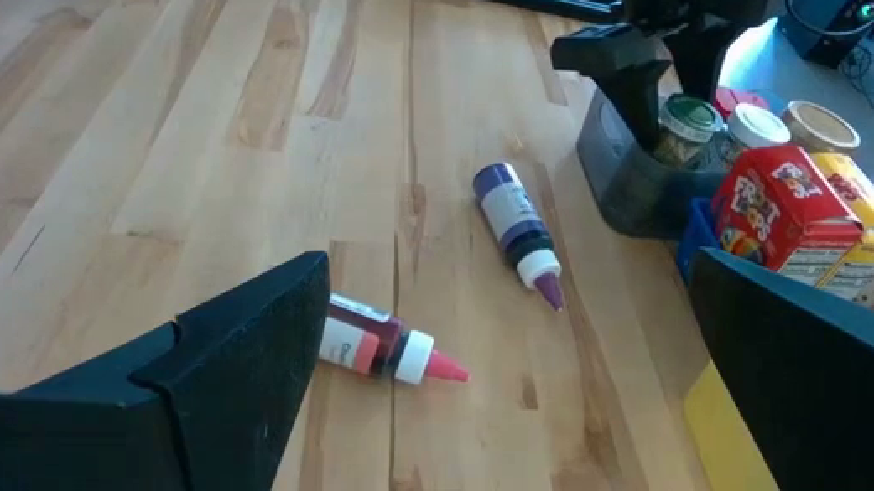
Measure the straight-line distance from the green-capped spice jar at (693,121) to the purple cap at (547,284). Use mm.
=> 159
Measure the straight-line distance from the purple-capped bottle at (517,225) to the lid at (816,116). Use mm.
=> 260
Determine the physical width of the green-capped spice jar at (693,121). Use mm.
=> 54
What's the minimum gripper opening that fits around the purple-capped bottle at (517,225) in mm?
=> 33
